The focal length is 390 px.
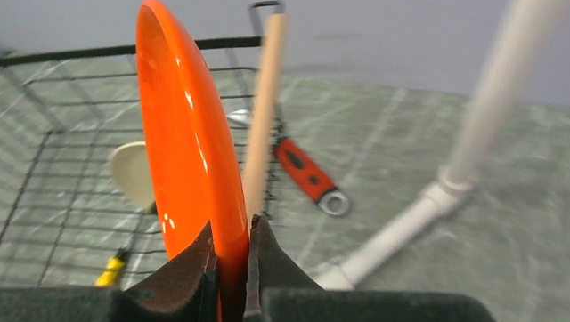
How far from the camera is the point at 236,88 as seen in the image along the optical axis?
604mm

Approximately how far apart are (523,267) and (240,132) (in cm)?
37.7

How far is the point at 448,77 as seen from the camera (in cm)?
51.6

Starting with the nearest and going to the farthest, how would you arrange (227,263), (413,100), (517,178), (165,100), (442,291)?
(227,263) < (165,100) < (442,291) < (517,178) < (413,100)

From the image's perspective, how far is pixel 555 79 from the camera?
47.3 cm

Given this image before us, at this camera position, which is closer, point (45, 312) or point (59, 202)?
point (45, 312)

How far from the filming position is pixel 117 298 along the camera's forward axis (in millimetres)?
32

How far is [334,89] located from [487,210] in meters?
0.256

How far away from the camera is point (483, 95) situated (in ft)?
0.990

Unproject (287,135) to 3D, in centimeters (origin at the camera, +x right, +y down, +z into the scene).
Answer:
(0.2, -3.5, 53.8)

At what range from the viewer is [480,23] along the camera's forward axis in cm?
44.2

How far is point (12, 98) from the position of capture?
2.301 ft

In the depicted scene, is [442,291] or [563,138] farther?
[563,138]

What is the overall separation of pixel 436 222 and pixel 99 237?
0.437 m

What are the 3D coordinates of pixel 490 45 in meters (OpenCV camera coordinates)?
(0.232, -0.131, 0.460)

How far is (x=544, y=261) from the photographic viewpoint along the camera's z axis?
0.413 m

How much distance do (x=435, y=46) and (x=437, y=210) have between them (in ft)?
0.655

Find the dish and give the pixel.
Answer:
[191, 140]
